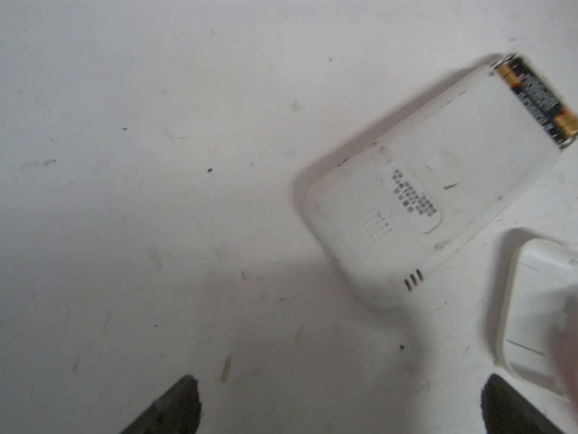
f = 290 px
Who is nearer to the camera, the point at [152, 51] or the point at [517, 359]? the point at [517, 359]
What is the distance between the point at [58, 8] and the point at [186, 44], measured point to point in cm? 6.0cm
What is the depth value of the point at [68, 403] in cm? 11.6cm
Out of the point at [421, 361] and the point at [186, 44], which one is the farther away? the point at [186, 44]
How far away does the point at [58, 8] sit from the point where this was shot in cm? 15.6cm
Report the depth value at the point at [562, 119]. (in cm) 11.7cm
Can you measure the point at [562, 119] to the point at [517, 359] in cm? 10.3cm
